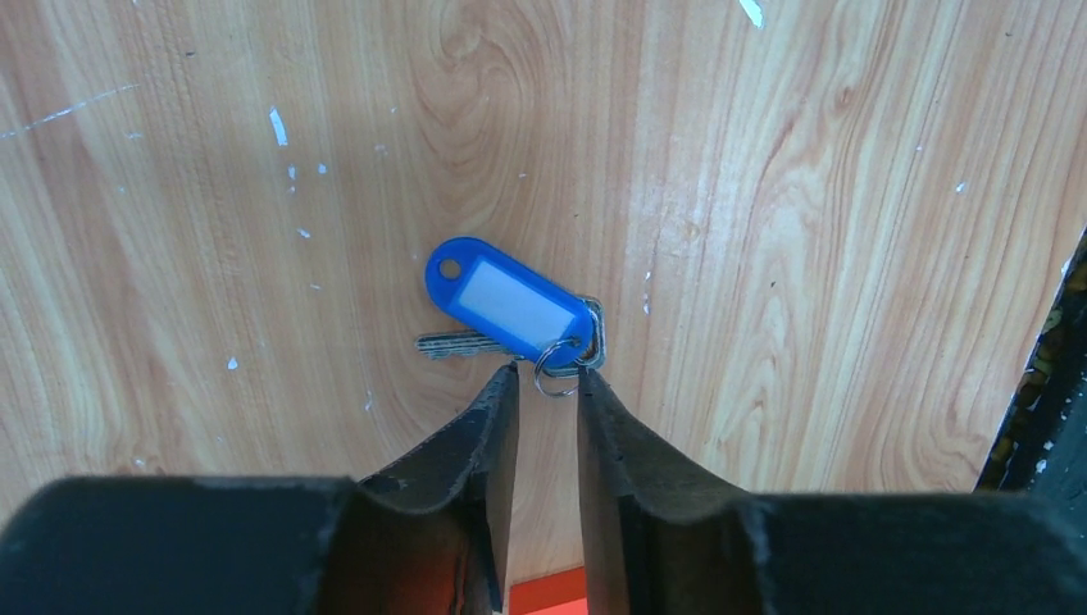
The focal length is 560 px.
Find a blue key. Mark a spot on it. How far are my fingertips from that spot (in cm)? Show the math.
Where the fingertips would meet: at (548, 377), depth: about 14.9 cm
Blue key: at (485, 288), depth: about 14.2 cm
Ahead = object depth - fingertip depth = 14.2 - 14.9 = -0.7 cm
Right of the fingertips: about -1.6 cm
Down from the fingertips: about -2.4 cm
Total distance = sqrt(ahead^2 + right^2 + down^2) = sqrt((-0.7)^2 + (-1.6)^2 + (-2.4)^2) = 3.0 cm
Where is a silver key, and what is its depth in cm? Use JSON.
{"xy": [462, 342], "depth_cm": 15.7}
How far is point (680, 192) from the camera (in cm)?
14.2
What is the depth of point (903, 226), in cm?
14.7
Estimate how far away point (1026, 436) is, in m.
0.183
